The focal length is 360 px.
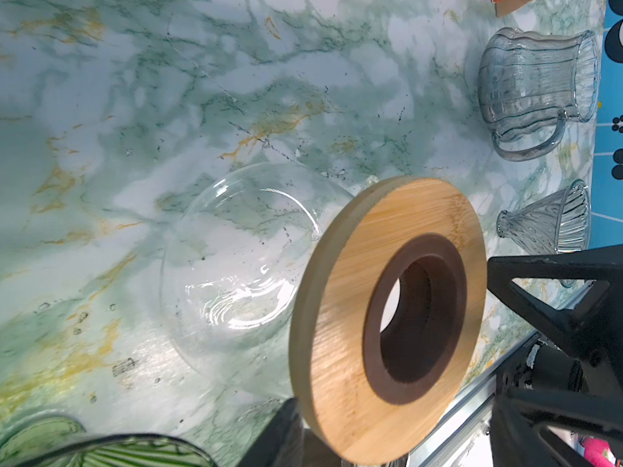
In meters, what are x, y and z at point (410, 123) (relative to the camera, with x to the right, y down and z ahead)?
(0.084, -0.087, 0.290)

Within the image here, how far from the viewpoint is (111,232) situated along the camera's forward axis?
0.191m

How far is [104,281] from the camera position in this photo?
19.3 centimetres

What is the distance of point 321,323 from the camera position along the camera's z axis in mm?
107

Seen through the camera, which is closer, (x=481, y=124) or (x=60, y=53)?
(x=60, y=53)

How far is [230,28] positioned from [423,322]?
6.79 inches

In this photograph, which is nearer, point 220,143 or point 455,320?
point 455,320

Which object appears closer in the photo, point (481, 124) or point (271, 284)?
point (271, 284)

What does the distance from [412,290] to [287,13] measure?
169 millimetres

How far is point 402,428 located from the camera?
13.7 centimetres

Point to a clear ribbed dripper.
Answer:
[547,222]

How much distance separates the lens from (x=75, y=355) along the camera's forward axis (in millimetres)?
192

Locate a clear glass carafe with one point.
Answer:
[235,267]

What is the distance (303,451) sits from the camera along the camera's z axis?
20.6cm

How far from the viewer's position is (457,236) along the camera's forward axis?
14.0cm

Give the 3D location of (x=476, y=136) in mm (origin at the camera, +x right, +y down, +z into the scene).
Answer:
(173, -95, 347)

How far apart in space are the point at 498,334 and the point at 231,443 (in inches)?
13.59

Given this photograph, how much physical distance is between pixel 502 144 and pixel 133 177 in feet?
1.022

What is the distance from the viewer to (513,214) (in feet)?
1.262
